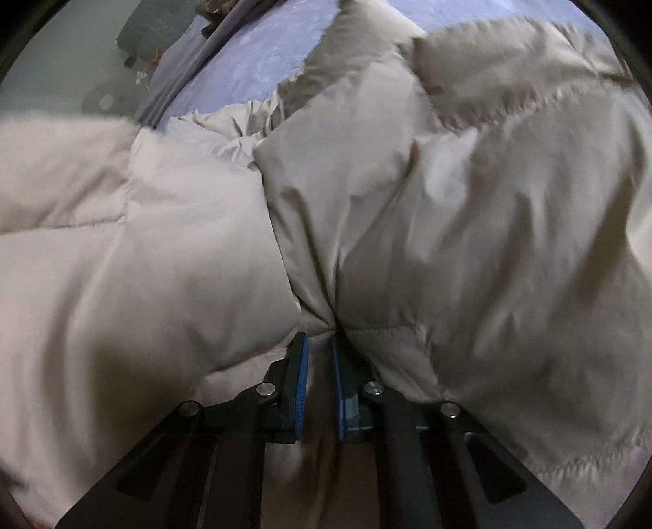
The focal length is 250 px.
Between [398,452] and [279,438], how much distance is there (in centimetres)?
3.3

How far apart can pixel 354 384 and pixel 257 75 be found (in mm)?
326

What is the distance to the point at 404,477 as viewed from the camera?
3.8 cm

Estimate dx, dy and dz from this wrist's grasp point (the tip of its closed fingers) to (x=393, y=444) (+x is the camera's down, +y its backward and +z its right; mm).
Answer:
(5, 80, 17)

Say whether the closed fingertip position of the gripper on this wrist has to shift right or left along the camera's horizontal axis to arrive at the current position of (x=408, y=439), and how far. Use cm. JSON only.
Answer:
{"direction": "right", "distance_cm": 2.1}

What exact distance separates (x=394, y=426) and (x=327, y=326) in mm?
55

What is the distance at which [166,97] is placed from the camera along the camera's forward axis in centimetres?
47.1

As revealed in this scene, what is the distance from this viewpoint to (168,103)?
1.553 feet

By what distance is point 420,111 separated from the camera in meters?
0.080

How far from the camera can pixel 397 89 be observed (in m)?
0.080

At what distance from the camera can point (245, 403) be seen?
6.5 cm

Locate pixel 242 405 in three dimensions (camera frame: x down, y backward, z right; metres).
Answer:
(0.038, -0.064, -0.023)

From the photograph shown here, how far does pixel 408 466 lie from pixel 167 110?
2.587 feet

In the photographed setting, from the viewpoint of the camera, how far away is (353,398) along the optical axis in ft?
0.226

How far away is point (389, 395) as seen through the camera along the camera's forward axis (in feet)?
0.218

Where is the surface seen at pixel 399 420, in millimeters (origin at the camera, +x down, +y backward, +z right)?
(39, -57, 21)

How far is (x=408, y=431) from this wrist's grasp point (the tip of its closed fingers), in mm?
79

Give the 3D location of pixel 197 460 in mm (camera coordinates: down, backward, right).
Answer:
(52, -50, -35)

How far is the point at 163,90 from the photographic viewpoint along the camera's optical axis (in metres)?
0.483
